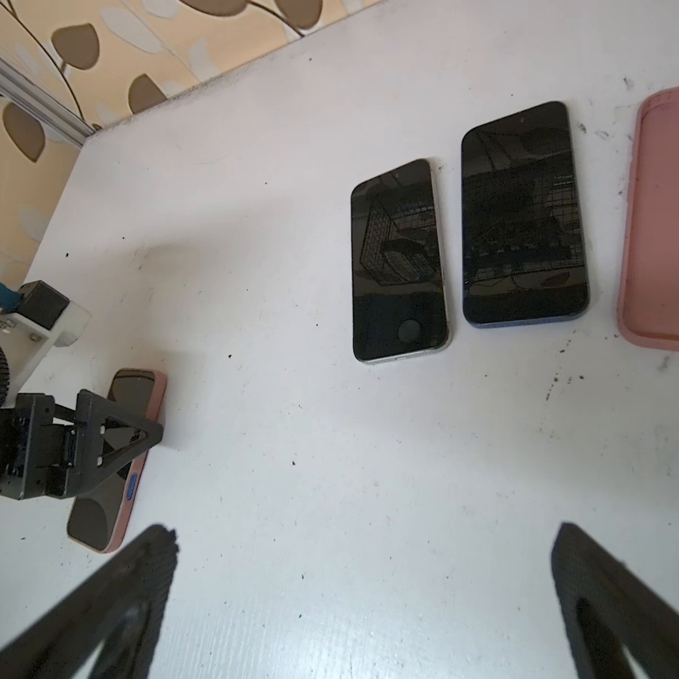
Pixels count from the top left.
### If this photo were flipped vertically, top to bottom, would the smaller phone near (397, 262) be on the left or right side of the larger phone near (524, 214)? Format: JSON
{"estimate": "left"}

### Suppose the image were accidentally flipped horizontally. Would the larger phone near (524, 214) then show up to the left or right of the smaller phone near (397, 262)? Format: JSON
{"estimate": "left"}

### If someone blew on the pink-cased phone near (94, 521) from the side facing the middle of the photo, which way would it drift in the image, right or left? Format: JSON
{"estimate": "left"}

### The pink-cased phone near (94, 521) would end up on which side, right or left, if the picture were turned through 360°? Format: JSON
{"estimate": "left"}

